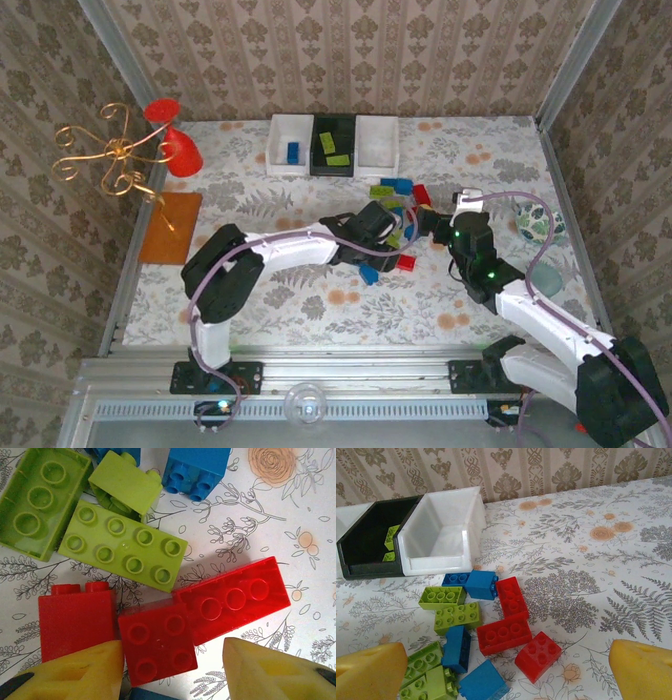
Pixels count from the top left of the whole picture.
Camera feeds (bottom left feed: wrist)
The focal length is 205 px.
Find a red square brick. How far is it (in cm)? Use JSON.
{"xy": [157, 645], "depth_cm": 8.8}
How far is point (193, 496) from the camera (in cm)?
13.3
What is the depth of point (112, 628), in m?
0.095
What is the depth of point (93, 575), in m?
0.125
